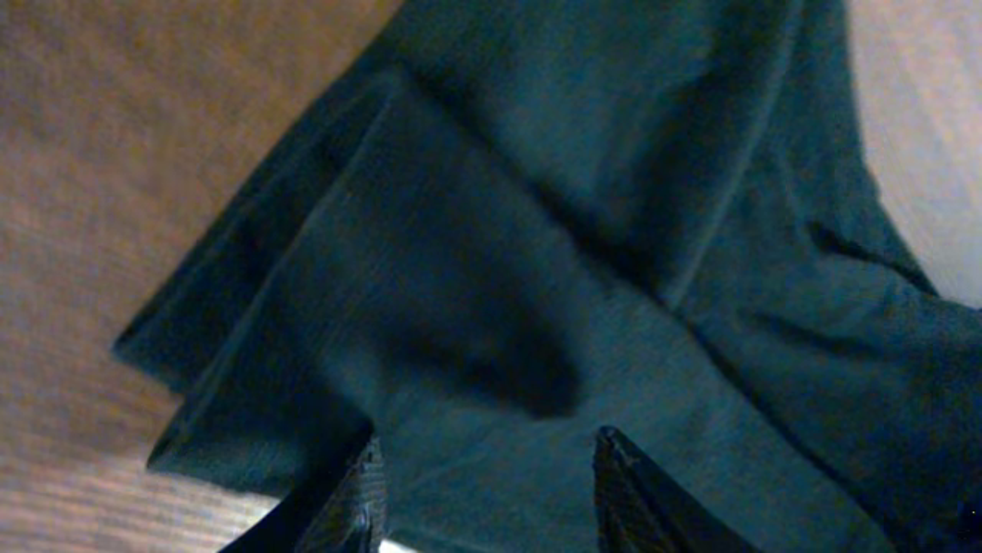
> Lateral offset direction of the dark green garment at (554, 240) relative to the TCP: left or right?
right
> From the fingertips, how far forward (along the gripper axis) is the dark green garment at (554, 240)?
3.6 cm
